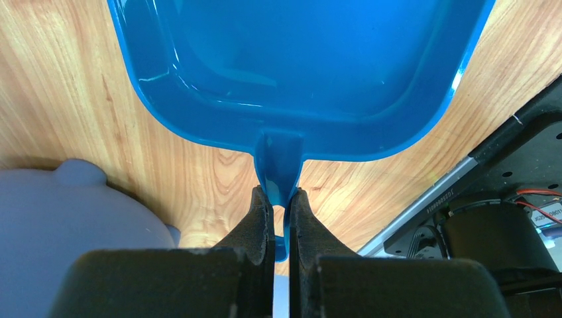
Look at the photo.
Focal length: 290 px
excess range of point (90,87) relative to point (317,34): 6.8 cm
point (65,218) vs point (302,192) closest: point (302,192)
range to point (96,100): 19.0 cm
